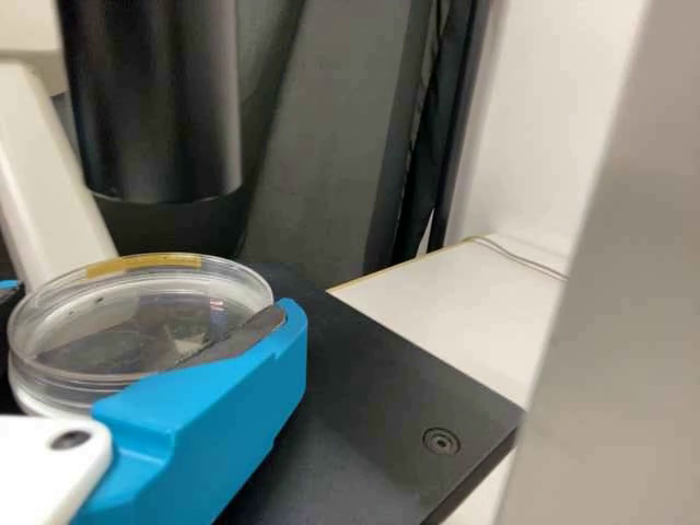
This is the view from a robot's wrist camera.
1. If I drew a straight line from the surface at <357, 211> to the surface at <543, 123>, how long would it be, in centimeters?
29.7cm
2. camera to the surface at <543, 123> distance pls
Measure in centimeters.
60.8cm
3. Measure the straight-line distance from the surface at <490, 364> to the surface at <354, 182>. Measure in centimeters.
37.4cm
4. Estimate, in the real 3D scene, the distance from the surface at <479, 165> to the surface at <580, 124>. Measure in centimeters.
14.0cm
